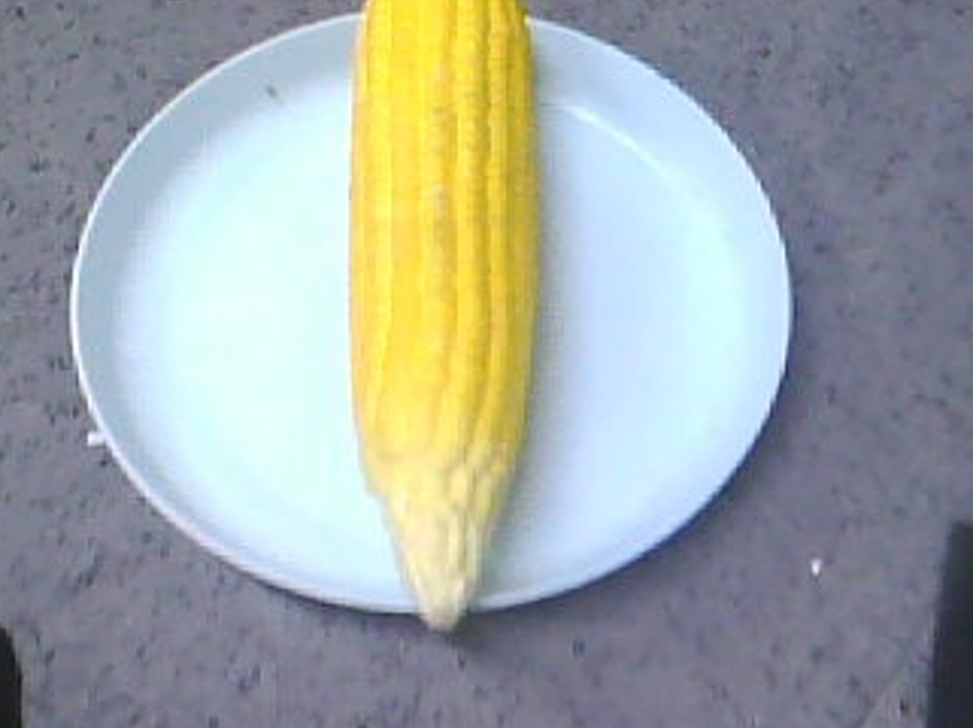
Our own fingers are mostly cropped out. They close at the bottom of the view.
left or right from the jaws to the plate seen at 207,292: left
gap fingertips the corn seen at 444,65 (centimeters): 28
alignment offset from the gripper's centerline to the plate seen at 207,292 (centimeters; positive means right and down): -7, 7
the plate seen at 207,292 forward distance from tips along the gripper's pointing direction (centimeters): 28
